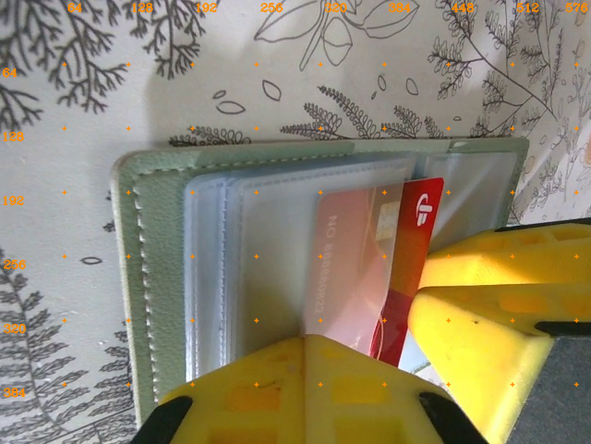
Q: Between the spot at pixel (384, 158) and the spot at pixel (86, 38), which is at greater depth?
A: The spot at pixel (384, 158) sits farther back.
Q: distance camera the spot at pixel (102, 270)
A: The depth is 68 mm.
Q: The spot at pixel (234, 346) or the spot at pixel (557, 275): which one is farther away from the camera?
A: That would be the spot at pixel (557, 275).
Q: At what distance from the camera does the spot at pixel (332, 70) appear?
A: That's 85 mm.
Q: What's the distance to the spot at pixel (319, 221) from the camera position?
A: Close to 81 mm.
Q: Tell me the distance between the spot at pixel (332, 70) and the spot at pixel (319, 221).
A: Best guess: 36 mm.
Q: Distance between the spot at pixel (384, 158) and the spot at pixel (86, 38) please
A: Around 68 mm, point to point.
